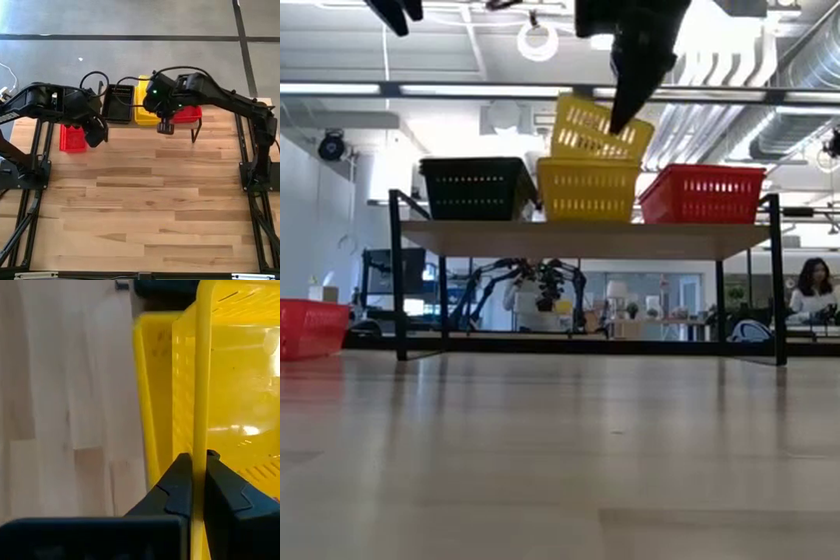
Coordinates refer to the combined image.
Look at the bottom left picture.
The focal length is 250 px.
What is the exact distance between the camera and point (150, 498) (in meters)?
0.067

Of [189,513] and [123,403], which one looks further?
[123,403]

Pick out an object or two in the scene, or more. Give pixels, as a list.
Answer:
- yellow basket (149, 397)

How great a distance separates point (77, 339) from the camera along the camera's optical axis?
0.347 m

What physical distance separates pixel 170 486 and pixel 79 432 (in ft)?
0.935

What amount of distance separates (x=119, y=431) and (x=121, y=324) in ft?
0.491

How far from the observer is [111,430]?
35.0cm

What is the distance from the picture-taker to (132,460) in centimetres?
35.2

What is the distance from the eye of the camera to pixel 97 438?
34.7 cm

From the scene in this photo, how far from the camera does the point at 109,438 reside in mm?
349

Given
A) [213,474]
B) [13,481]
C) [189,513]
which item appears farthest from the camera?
[13,481]

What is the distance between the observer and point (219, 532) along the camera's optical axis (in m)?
0.070

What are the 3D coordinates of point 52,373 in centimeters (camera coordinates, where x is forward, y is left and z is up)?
(34.2, 11.2, 6.1)

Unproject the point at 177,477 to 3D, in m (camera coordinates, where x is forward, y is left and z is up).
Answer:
(0.079, -0.012, -0.018)

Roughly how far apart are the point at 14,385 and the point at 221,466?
31.5 centimetres

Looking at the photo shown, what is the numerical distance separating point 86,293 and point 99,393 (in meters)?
0.138

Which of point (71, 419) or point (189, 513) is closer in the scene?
point (189, 513)

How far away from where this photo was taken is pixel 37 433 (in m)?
0.336
